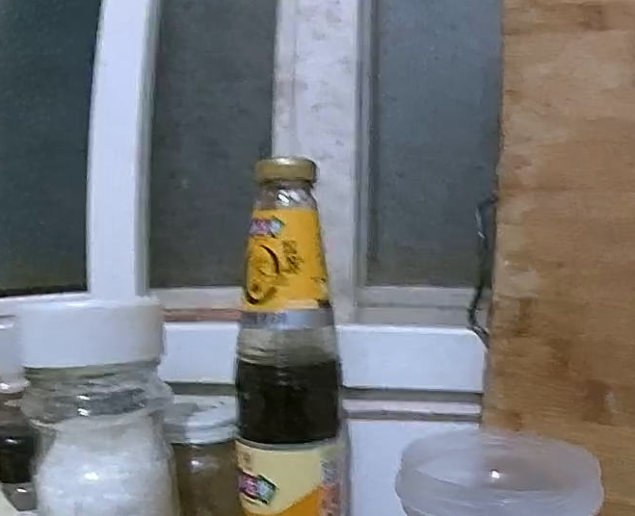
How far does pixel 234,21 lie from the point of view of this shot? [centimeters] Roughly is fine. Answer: I'd say 40 centimeters.
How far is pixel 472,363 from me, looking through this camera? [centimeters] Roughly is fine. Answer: Pixel 472,363 sits about 35 centimeters away.
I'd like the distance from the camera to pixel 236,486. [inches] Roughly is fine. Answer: 12 inches from the camera.
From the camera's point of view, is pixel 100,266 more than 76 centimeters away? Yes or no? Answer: No
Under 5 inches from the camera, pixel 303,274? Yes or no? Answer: No
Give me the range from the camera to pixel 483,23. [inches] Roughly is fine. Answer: It's roughly 17 inches from the lens.
